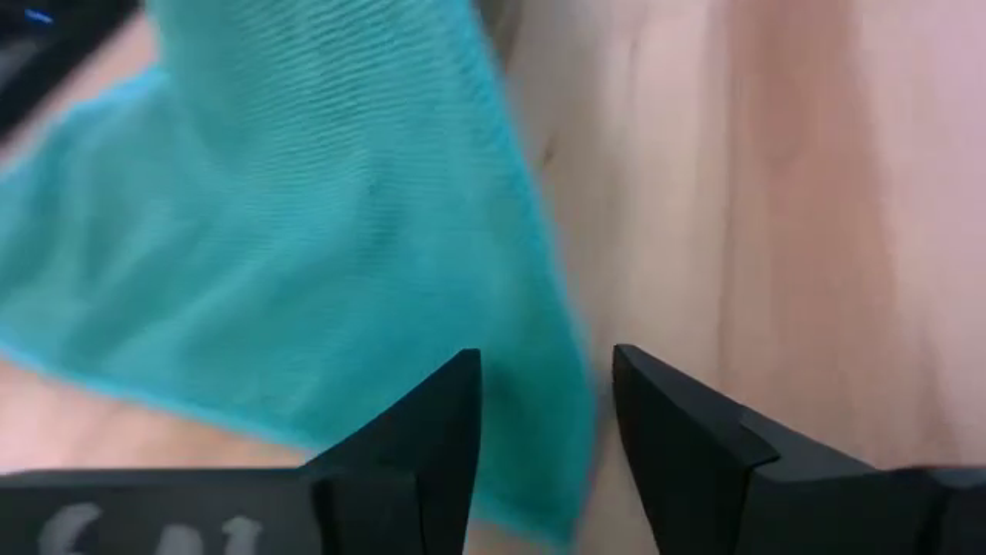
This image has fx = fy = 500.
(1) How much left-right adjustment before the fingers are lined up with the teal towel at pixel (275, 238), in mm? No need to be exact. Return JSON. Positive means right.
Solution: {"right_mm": -78}
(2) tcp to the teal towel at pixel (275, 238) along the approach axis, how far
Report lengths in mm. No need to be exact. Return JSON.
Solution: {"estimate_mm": 50}
